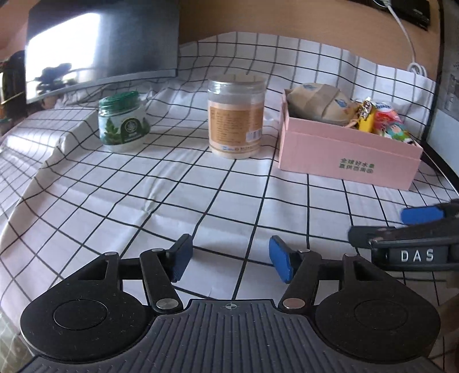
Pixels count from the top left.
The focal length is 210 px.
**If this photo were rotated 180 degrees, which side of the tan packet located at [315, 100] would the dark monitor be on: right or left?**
right

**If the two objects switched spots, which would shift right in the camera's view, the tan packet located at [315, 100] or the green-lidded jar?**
the green-lidded jar

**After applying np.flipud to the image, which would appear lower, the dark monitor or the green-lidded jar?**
the dark monitor

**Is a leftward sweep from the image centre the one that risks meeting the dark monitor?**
yes

